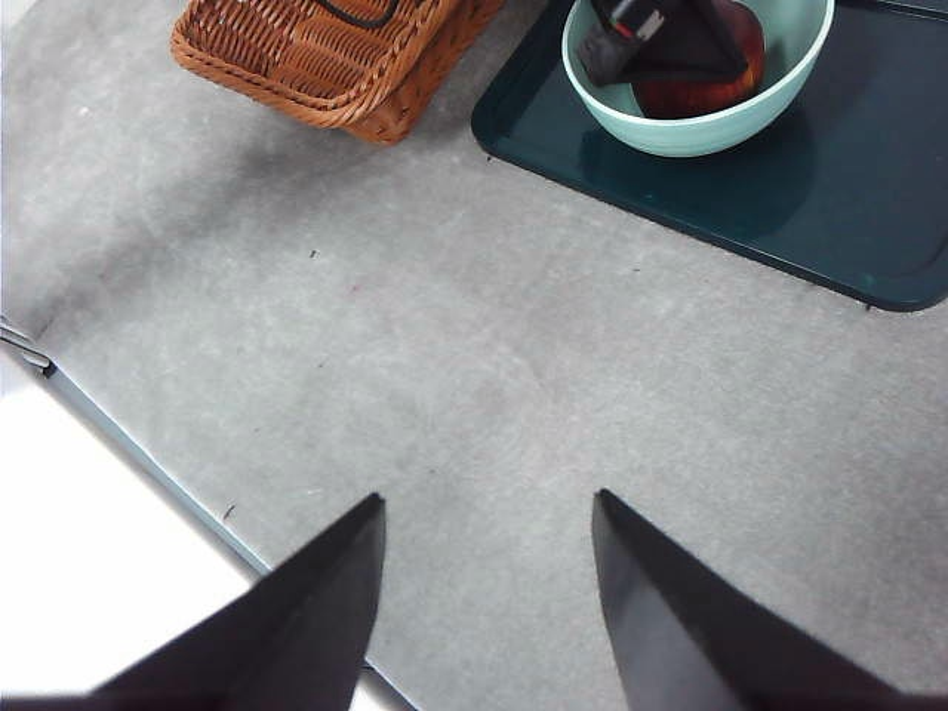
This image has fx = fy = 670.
TCP to the dark tray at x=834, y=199, side/vertical/depth components?
Right: 162 millimeters, up: 26 millimeters, forward: 213 millimeters
What 3D move, in the hand's own frame, puts the fingertips on the teal bowl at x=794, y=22?
Right: 145 millimeters, up: 103 millimeters, forward: 246 millimeters
Would moving the gripper 890 millimeters in its pointing direction leave it still before the basket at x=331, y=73?
No
what correction lines the end effector up with the basket? horizontal and vertical
Left: 106 millimeters, up: 85 millimeters
